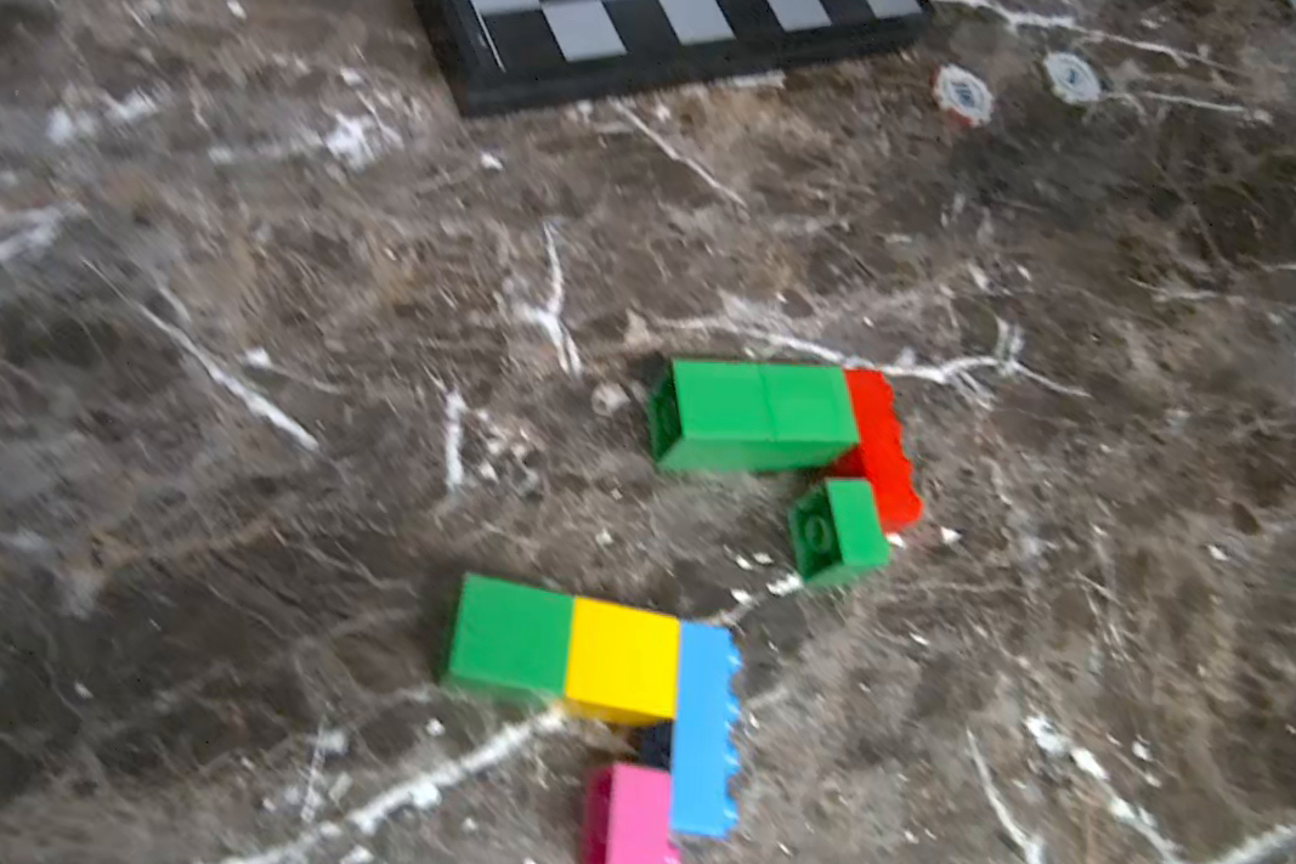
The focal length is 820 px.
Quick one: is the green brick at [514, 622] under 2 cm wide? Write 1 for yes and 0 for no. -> 0
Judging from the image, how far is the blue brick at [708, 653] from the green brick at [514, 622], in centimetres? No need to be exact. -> 7 cm
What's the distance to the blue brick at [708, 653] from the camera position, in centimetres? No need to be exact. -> 28 cm
